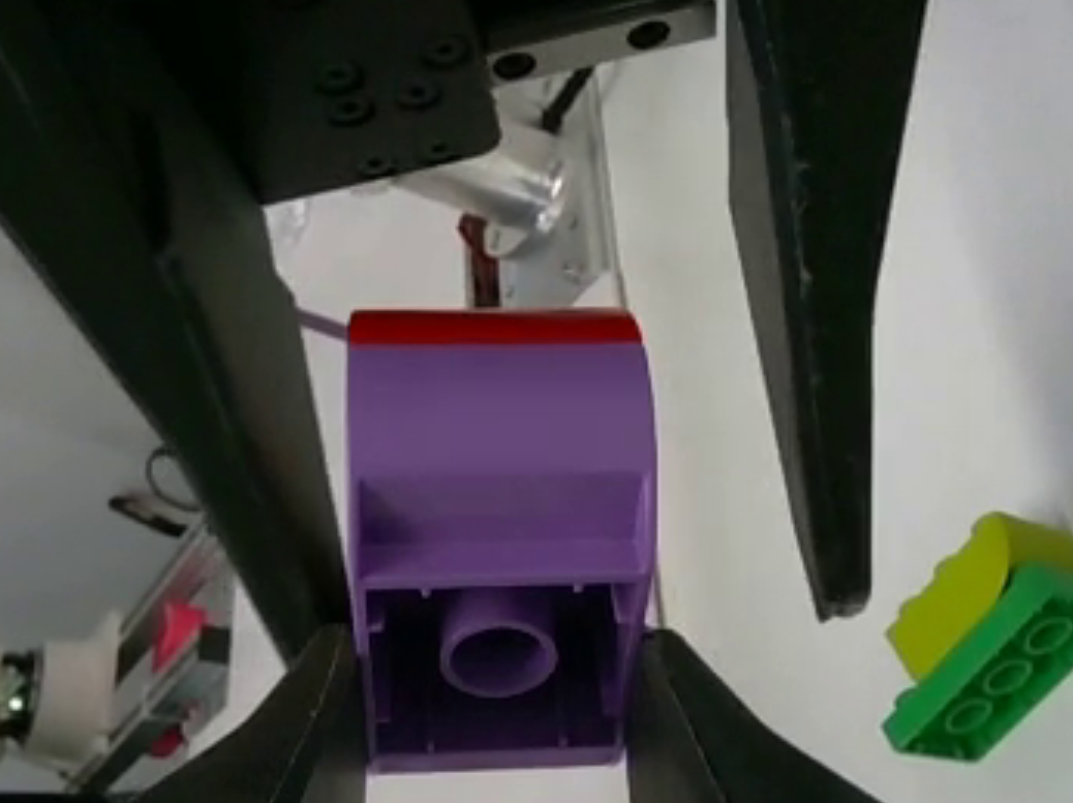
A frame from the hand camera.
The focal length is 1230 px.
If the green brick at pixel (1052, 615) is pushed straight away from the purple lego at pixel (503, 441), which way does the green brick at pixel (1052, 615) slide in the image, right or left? right
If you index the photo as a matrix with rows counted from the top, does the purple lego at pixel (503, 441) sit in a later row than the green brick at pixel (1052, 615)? no
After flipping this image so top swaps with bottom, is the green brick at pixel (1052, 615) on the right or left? right
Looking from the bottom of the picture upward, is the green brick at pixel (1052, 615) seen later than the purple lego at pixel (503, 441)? no
